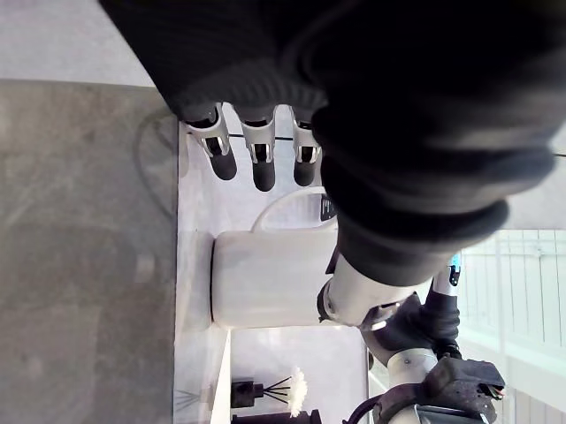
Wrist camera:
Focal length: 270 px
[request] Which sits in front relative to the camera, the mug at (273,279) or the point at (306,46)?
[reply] The point at (306,46).
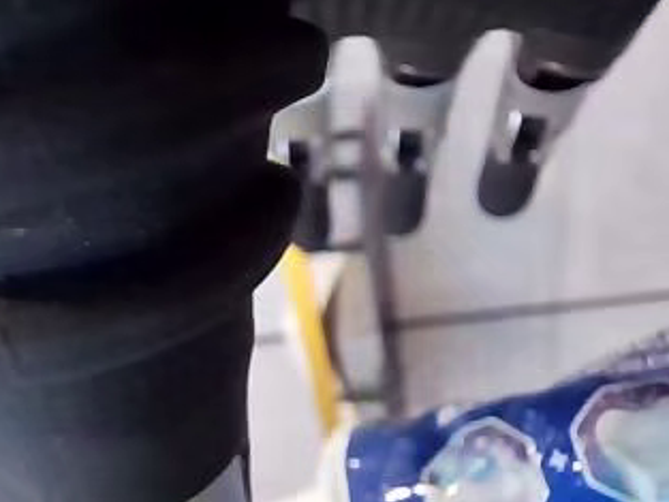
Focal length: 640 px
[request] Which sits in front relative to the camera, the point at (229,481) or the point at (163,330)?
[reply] The point at (163,330).
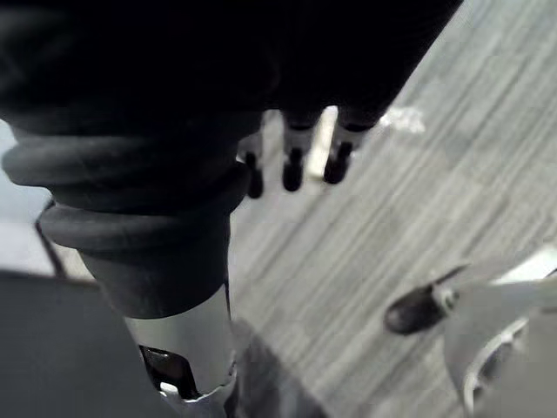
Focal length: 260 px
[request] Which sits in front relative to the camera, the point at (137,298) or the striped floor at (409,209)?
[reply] The point at (137,298).
